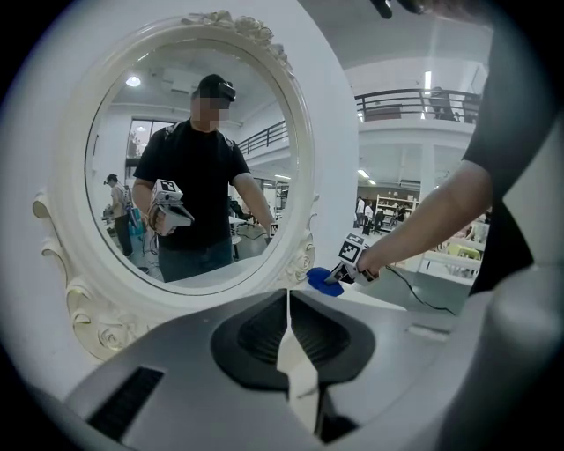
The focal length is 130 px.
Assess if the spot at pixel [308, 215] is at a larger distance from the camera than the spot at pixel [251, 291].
Yep.
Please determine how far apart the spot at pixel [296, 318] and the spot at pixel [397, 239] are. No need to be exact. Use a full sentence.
The direct distance between the spot at pixel [296, 318] and the spot at pixel [397, 239] works out to 14 inches.
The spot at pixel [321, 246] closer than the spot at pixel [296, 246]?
Nope.
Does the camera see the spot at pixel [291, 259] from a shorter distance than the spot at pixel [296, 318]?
Nope.
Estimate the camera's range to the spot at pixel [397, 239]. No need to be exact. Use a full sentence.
The camera depth at the spot at pixel [397, 239] is 11 inches.
